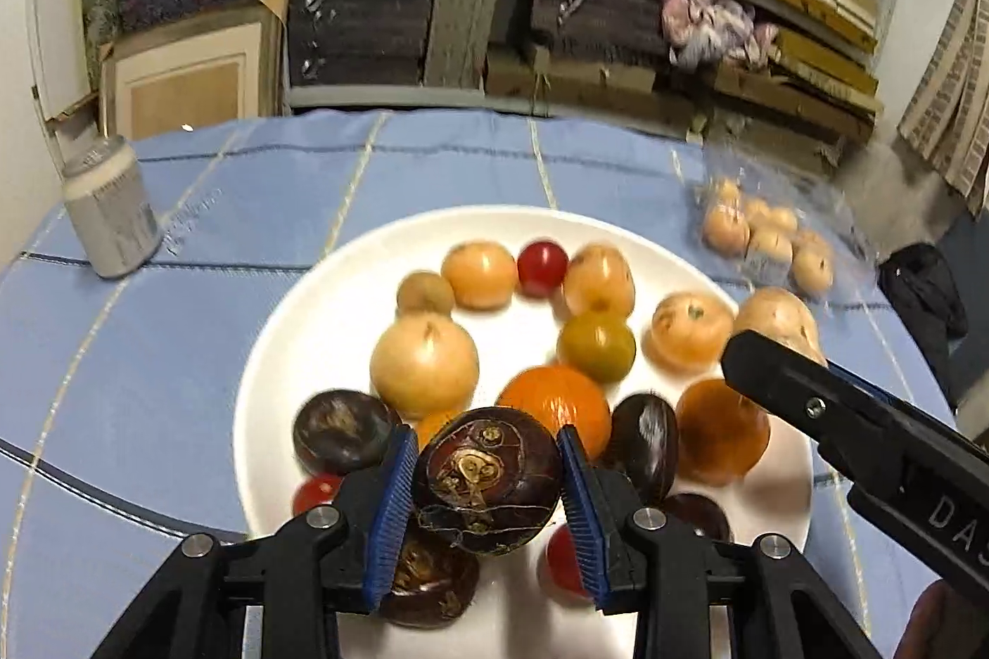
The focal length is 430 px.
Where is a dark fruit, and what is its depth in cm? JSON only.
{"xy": [487, 491], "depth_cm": 10.1}
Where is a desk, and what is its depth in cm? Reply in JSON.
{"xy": [134, 396], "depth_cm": 17.4}
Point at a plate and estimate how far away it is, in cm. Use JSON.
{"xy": [289, 354], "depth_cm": 17.3}
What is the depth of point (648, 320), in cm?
23.8
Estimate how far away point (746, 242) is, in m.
0.302
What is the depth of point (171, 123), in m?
0.877
